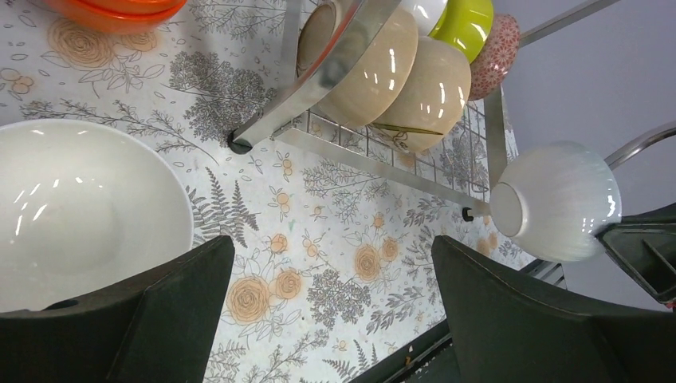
Which do the jaws come closer to, the dish rack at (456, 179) or the white bowl at (555, 193)?
white bowl

What is the current distance between the fingertips and the red patterned bowl at (493, 61) (centimetres)? Number only.
37.9

How far in the gripper's pointing direction does the orange bowl at (104, 20) lie beyond the fingertips (centimetres)? Number only.
14.3

Would the gripper have to move left or right to meet the orange bowl at (104, 20)?
left

